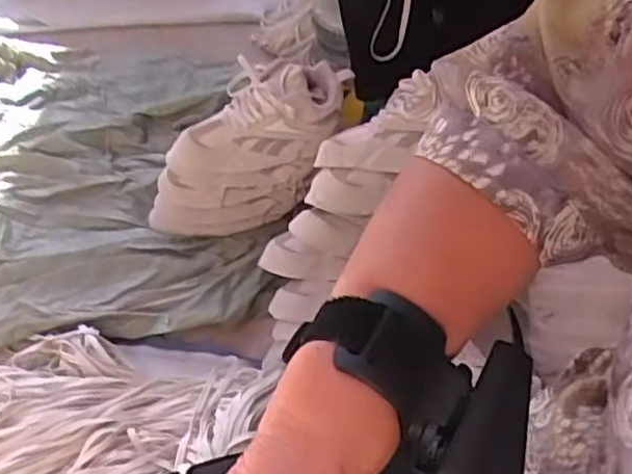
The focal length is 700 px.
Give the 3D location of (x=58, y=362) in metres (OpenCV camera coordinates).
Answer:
(-0.319, 0.156, 0.852)

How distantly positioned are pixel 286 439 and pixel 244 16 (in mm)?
1580

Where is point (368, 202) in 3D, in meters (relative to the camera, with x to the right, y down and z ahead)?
(0.063, -0.042, 0.845)

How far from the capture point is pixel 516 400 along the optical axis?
10.94 inches

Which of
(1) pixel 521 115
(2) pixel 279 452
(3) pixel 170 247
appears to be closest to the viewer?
(2) pixel 279 452

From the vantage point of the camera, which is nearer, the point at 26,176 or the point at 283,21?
the point at 26,176

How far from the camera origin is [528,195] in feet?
0.91

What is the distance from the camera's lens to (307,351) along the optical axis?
25.6 centimetres

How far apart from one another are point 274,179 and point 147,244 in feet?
0.70

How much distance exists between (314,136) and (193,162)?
0.582ft

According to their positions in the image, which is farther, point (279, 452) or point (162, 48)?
point (162, 48)

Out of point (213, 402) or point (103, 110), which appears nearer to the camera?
point (213, 402)

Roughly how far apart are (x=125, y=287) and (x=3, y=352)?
180mm

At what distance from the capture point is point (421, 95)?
0.84m

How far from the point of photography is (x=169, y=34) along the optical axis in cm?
153.8

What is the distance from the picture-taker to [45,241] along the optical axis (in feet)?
3.40

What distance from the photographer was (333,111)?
1.01m

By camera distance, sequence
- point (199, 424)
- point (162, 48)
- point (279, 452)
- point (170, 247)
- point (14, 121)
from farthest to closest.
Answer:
point (162, 48), point (14, 121), point (170, 247), point (199, 424), point (279, 452)

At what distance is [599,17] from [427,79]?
1.967ft

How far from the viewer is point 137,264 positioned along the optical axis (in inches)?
39.21

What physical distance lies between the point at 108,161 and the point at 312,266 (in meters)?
0.49

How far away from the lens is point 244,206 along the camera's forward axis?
106.9 centimetres

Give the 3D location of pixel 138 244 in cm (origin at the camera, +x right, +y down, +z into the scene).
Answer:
(-26.4, 1.2, 102.8)
